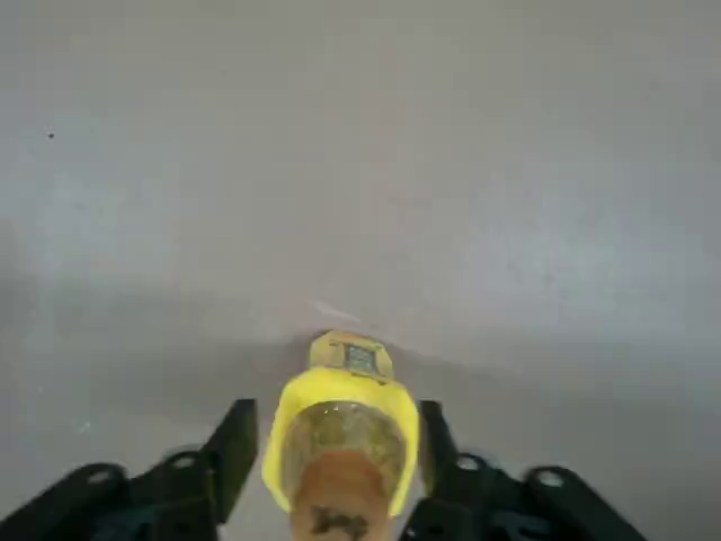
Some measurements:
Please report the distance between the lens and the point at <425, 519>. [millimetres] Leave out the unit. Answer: 79
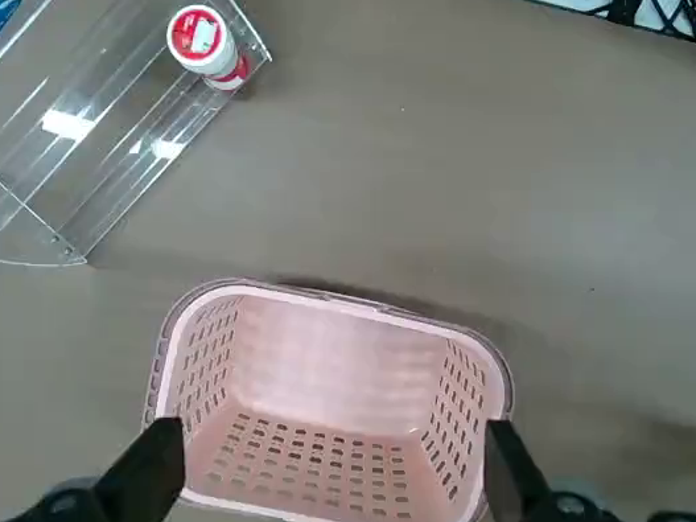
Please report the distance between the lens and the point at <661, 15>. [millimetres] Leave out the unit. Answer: 559
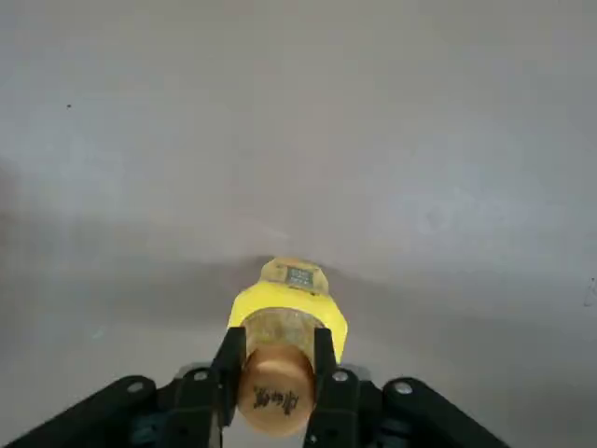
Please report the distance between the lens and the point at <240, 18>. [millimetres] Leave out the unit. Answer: 350
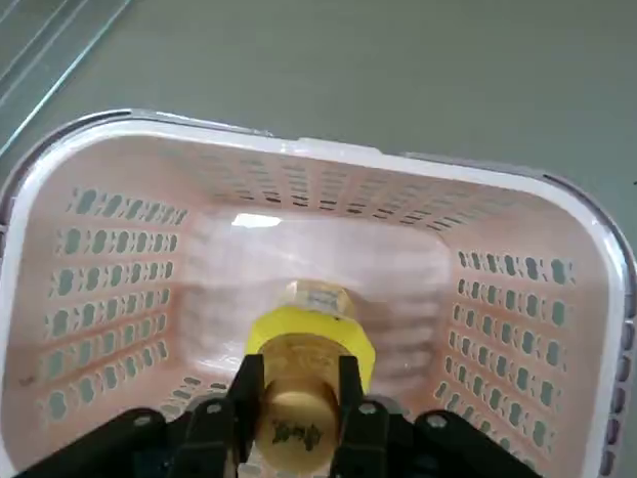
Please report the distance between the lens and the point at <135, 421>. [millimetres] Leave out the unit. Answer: 101
